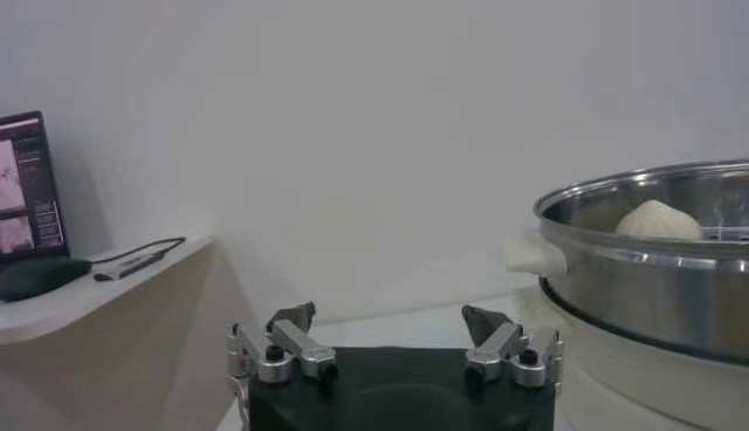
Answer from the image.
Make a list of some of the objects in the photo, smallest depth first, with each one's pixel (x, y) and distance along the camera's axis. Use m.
1. metal steamer pot: [692, 299], 0.230 m
2. white steamed bun: [652, 218], 0.385 m
3. black computer mouse: [31, 278], 0.475 m

